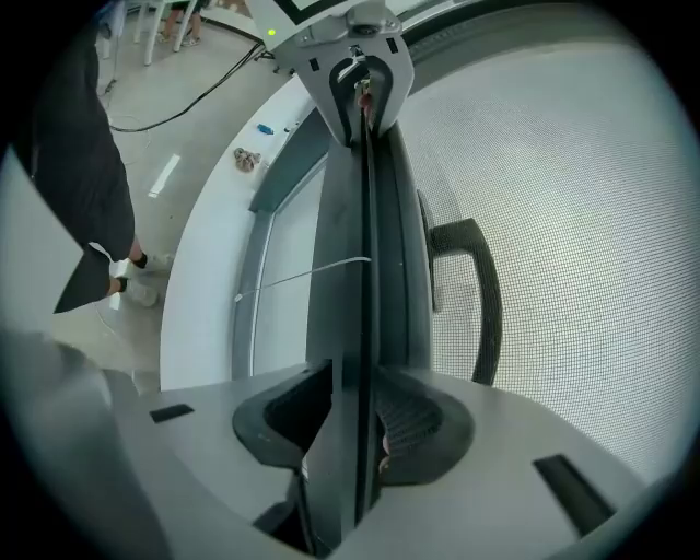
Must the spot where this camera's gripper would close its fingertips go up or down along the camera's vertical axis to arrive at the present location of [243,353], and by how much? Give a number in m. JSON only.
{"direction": "down", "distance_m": 0.242}

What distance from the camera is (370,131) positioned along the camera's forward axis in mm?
149

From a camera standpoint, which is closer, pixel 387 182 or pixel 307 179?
pixel 387 182

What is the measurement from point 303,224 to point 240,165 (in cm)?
62.6

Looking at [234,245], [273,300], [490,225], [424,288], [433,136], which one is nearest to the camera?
[424,288]

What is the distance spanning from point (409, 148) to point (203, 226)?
82.6 cm

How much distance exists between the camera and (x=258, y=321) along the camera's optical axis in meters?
0.590

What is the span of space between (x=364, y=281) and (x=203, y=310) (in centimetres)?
76.0

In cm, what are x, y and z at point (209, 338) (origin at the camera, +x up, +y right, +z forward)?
(-23.8, -58.9, 53.1)

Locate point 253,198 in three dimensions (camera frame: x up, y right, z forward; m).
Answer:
(0.368, -0.445, 0.627)

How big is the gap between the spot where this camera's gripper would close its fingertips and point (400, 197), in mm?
128

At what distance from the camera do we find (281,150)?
0.414m

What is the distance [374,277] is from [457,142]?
215 millimetres

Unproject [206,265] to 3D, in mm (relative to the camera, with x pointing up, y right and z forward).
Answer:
(66, -622, 563)

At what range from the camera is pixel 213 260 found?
22.97 inches

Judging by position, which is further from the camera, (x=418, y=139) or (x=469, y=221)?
(x=418, y=139)

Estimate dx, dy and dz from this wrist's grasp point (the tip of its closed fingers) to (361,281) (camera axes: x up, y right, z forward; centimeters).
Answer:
(5.2, 1.3, 1.0)

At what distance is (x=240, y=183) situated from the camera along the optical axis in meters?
0.668

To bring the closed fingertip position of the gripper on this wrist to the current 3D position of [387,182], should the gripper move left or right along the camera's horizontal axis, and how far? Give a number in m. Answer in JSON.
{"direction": "right", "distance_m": 0.037}

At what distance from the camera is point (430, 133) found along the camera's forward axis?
18.3cm

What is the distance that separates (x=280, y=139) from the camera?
73.2cm

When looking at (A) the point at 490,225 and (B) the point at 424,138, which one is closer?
(A) the point at 490,225

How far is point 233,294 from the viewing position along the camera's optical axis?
0.617 meters

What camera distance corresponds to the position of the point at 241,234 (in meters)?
0.662

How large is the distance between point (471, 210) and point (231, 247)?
830 mm

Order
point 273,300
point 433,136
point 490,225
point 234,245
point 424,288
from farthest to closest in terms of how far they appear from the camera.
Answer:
point 234,245 > point 273,300 > point 433,136 > point 490,225 > point 424,288

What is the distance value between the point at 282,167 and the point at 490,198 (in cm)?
59.9
